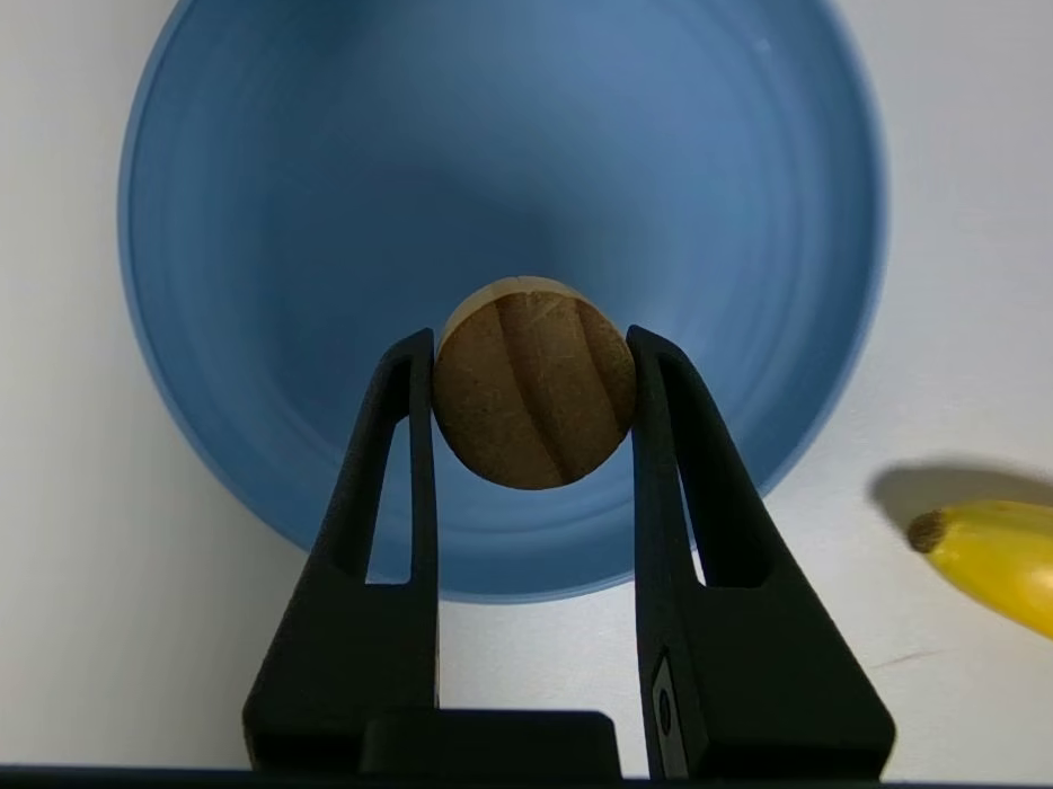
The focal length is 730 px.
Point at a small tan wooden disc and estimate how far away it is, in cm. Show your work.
Position in the image: (533, 390)
Edges: (534, 277), (534, 489)
Size in pixels = 489 - 277 = 212 px
True size ≈ 3.5 cm
Depth = focal length * true size / size in pixels = 730 * 3.5 / 212 = 12.1 cm
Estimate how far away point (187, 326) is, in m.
0.21
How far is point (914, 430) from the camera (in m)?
0.22
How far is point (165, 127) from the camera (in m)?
0.20
